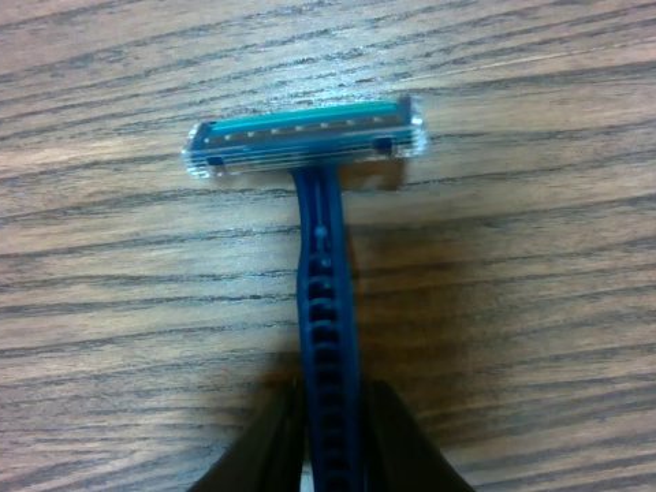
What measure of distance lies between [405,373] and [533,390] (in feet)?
0.09

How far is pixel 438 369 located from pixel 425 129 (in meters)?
0.05

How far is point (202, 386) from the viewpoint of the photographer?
100 millimetres

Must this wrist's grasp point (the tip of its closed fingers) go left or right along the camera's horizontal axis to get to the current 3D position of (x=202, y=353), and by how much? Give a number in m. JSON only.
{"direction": "left", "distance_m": 0.028}

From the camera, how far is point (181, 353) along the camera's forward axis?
0.327ft

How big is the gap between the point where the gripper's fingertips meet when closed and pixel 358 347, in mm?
14

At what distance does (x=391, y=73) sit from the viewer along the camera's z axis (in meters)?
0.09

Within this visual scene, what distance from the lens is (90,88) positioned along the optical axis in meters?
0.10

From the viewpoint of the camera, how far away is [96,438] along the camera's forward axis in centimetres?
10.2

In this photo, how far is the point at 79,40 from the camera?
95mm

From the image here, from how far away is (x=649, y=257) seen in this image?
95 mm

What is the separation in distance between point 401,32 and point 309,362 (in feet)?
0.24

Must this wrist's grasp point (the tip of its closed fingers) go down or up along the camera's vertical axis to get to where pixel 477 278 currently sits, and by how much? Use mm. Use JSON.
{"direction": "up", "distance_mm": 27}

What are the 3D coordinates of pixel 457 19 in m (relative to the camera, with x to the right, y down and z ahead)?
(0.027, -0.048, 0.092)

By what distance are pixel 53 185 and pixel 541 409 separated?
4.70 inches

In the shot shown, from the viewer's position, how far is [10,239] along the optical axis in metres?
0.10

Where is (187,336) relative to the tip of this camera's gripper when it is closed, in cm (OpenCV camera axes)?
(-3.1, -1.4, 0.4)

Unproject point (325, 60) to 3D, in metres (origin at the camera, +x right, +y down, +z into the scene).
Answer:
(0.000, -0.039, 0.094)

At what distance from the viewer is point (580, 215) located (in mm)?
95

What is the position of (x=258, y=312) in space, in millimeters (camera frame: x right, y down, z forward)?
(-15, 15, 98)

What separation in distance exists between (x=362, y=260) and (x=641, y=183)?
0.06 metres
